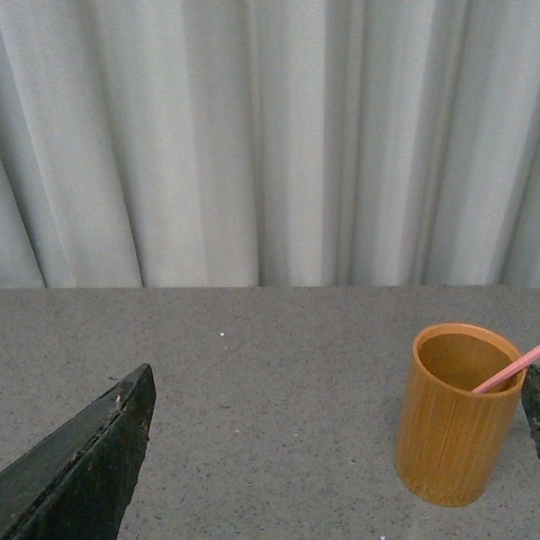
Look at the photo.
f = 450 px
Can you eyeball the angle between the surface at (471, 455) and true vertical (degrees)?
approx. 2 deg

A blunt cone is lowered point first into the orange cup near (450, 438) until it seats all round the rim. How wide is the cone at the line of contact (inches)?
approx. 3.0 inches

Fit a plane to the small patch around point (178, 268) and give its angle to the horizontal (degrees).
approx. 89 deg

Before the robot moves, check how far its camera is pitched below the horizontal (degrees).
approx. 30 deg

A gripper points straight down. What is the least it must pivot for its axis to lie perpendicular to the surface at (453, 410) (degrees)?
approx. 89 deg

